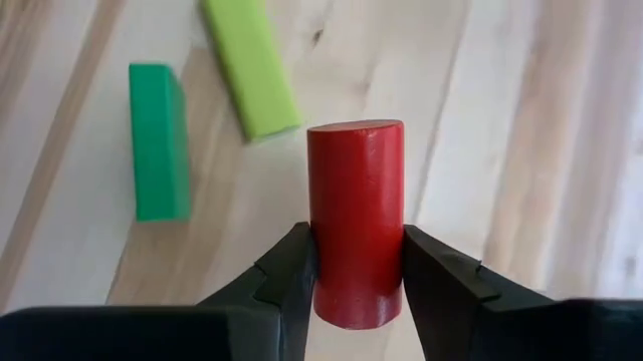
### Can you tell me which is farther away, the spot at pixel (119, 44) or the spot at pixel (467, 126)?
The spot at pixel (467, 126).

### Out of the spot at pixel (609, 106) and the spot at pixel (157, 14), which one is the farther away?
The spot at pixel (609, 106).

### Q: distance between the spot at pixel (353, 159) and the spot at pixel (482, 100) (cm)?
13.5 centimeters.

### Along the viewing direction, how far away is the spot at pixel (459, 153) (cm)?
18.0 centimeters.

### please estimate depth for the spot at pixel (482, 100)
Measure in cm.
18.5 centimeters.

